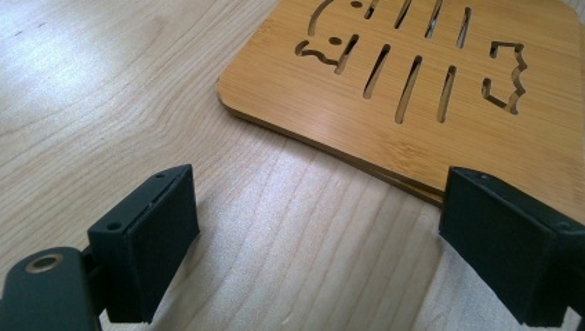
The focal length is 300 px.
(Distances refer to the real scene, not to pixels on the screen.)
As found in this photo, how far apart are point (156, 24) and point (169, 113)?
59 millimetres

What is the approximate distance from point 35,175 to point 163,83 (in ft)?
0.191

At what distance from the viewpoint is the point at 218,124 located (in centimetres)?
12.0

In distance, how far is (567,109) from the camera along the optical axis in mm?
121

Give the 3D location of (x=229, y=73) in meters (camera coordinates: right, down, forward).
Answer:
(-0.026, -0.038, 0.123)

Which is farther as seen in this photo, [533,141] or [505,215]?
[533,141]

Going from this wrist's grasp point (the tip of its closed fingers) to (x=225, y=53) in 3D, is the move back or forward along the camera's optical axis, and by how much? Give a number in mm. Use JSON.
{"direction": "forward", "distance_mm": 26}

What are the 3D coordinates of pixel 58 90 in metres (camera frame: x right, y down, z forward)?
(-0.099, -0.032, 0.126)

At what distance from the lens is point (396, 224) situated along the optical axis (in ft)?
0.338

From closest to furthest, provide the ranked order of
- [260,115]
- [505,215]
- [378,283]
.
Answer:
[505,215] → [378,283] → [260,115]

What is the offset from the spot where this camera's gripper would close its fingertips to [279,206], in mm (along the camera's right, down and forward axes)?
(-14, 7, -9)

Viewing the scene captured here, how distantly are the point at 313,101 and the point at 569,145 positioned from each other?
0.098m

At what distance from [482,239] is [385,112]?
2.32 inches

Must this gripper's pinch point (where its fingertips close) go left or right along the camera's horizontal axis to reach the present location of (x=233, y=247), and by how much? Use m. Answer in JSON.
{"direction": "left", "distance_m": 0.029}

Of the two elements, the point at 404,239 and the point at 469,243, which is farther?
the point at 404,239

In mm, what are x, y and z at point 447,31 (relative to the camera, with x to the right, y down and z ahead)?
(74, -64, 142)

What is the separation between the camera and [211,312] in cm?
8.8

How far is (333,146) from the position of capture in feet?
0.357

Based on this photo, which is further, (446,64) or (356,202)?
(446,64)

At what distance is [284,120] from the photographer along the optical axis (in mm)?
113

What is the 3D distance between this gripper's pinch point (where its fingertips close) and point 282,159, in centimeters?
1.7

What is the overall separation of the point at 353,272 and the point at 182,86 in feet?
0.334

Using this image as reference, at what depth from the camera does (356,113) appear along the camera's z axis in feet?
0.379

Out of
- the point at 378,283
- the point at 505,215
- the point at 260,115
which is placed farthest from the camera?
the point at 260,115

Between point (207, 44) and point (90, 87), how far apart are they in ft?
0.178

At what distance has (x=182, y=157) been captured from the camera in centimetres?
11.2

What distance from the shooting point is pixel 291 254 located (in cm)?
9.7
